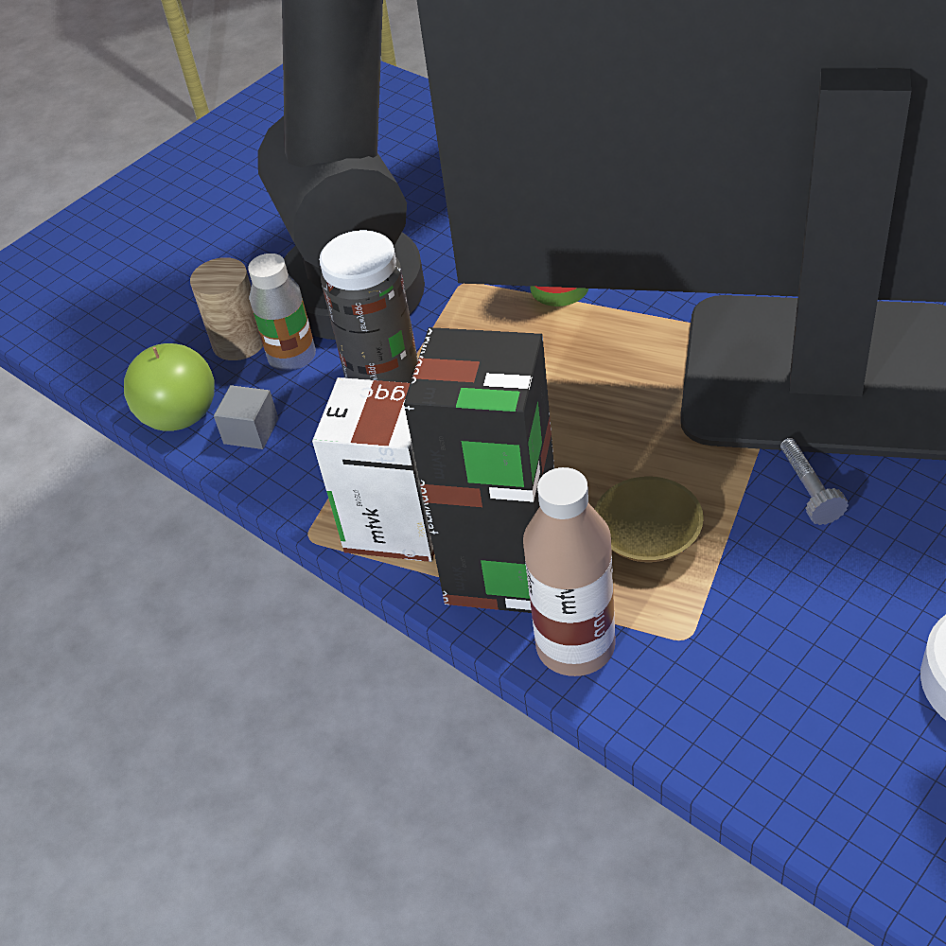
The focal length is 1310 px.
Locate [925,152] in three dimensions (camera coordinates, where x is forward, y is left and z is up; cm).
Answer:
(88.1, -30.4, 21.5)

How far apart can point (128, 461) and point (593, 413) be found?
44.03 inches

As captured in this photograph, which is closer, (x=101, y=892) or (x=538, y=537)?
(x=538, y=537)

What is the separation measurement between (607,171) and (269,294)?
301mm

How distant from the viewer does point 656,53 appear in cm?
86.3

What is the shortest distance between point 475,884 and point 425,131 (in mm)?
824

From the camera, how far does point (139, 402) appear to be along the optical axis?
3.439ft

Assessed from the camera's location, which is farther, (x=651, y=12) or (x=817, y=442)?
(x=817, y=442)

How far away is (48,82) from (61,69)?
0.170ft

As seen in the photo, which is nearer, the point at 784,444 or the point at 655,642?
the point at 655,642

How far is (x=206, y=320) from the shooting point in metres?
1.114

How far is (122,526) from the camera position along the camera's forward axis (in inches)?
74.67

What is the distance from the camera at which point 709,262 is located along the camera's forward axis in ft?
3.226

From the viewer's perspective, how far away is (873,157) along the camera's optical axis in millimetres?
861

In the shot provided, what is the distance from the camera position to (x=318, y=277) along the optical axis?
113.0cm

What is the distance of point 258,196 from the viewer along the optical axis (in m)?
1.301

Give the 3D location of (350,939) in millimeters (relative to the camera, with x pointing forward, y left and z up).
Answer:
(1450, 135, -515)
